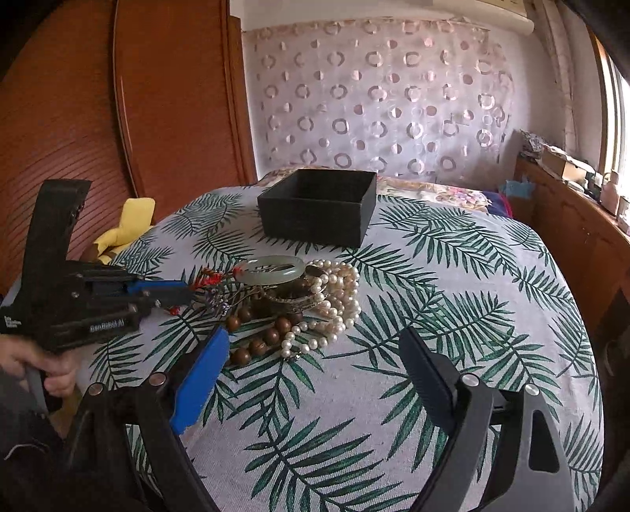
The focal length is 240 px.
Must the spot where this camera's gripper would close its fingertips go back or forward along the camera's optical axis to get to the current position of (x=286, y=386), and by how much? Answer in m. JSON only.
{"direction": "forward", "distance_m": 0.023}

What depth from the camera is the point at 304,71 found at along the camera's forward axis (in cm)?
161.2

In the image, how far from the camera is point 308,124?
191.8cm

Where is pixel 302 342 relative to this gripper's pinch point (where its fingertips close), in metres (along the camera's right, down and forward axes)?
(-0.009, 0.023, 0.052)

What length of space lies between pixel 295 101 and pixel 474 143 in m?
1.593

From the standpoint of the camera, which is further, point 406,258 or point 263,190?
point 263,190

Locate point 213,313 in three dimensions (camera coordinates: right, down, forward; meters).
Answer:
(-0.093, 0.045, 0.210)

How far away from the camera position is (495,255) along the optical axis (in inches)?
9.53

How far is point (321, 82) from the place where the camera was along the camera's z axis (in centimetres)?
163.9

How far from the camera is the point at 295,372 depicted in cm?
16.2

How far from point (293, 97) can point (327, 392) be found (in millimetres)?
2296

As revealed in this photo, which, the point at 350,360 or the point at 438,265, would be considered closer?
the point at 350,360

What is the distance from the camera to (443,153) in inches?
65.37

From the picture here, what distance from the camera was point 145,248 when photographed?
334 mm

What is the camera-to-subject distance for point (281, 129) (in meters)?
2.020

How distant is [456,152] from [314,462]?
85.66 inches

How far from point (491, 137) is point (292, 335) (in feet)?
7.200

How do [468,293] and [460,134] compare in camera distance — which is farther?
[460,134]

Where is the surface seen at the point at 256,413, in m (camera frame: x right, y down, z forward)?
(-0.038, 0.098, 0.137)

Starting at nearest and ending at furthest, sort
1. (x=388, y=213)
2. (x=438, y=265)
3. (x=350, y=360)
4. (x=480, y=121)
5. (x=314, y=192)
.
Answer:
(x=350, y=360) → (x=438, y=265) → (x=388, y=213) → (x=314, y=192) → (x=480, y=121)

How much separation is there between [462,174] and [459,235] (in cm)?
191.0

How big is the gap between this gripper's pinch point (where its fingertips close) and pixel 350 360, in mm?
55

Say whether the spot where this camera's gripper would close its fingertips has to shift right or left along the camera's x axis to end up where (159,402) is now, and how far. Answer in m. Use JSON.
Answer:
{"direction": "left", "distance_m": 0.050}

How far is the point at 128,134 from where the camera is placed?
61.1 cm

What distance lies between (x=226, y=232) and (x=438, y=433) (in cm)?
34.5

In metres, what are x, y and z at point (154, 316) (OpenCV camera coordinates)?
(-0.168, 0.054, 0.212)

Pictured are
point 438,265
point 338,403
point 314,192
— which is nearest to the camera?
point 338,403
